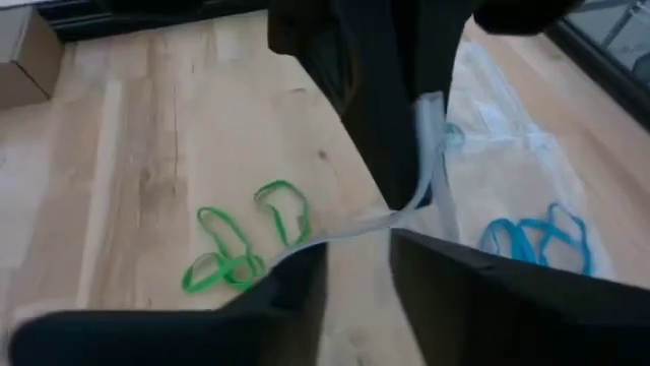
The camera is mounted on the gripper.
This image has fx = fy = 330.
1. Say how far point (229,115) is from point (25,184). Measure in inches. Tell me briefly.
Taking depth into account, point (229,115) and point (25,184) are 7.8 in apart.
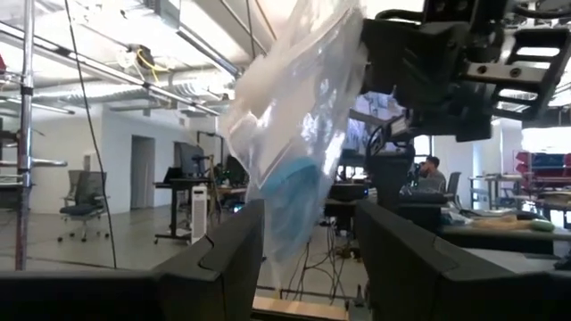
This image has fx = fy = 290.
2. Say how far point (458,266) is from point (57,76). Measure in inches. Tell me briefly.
Taking depth into account, point (458,266) and point (57,76) are 241.8 in apart.
